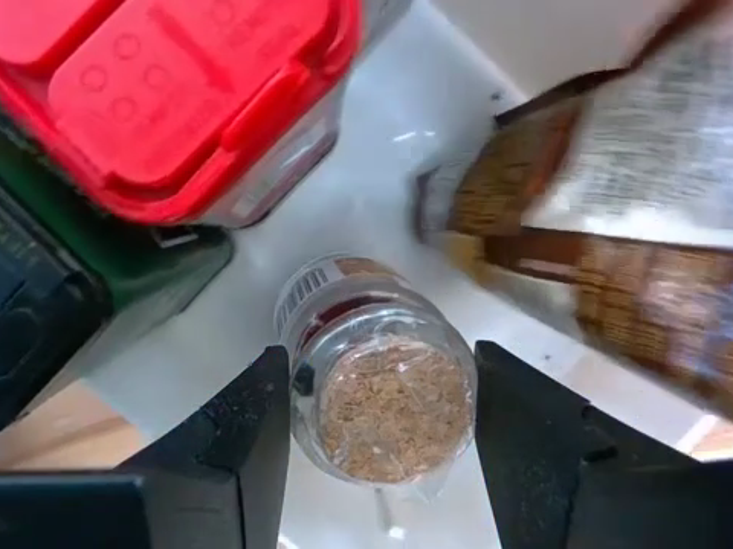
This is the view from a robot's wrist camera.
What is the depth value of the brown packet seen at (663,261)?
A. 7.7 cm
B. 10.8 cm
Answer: A.
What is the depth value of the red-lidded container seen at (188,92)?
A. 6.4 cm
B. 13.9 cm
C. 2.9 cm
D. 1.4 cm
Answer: A.
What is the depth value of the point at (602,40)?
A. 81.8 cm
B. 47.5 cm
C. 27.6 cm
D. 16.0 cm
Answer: D.
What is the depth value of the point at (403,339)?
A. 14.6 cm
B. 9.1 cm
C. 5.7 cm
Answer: B.
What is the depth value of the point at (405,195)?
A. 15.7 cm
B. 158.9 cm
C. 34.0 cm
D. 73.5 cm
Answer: A.
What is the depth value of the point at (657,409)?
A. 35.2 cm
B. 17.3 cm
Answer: B.
